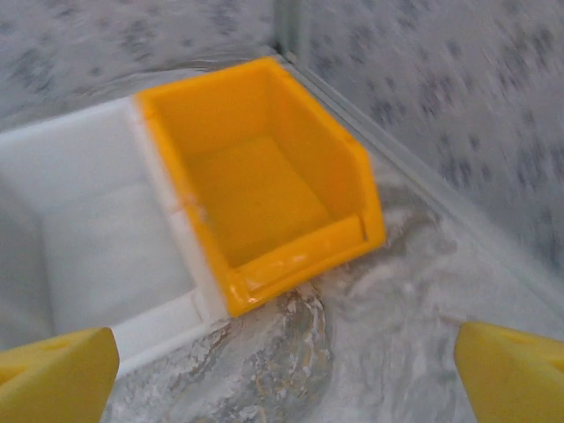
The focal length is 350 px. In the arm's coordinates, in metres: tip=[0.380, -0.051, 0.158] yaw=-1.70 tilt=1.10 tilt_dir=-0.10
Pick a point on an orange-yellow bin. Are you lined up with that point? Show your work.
Orange-yellow bin: at (273, 181)
Going straight down, the gripper lands at: (299, 415)
Error right in the picture ≈ -0.016 m
Error up in the picture ≈ 0.184 m
Picture right, in the arm's axes = (cos(yaw), sin(yaw)) = (cos(-1.70), sin(-1.70)) = (-0.129, -0.992)
Picture up, in the arm's axes = (-sin(yaw), cos(yaw)) = (0.992, -0.129)
Move = error right × picture right + error up × picture up = -0.016 × (-0.129, -0.992) + 0.184 × (0.992, -0.129) = (0.185, -0.008) m
Goal = tip + move = (0.380, -0.051) + (0.185, -0.008) = (0.565, -0.059) m
Length of the move = √(0.185² + (-0.008)²) = 0.185 m
Lined up (within 0.02 m)? 0.185 ≥ 0.02, so no
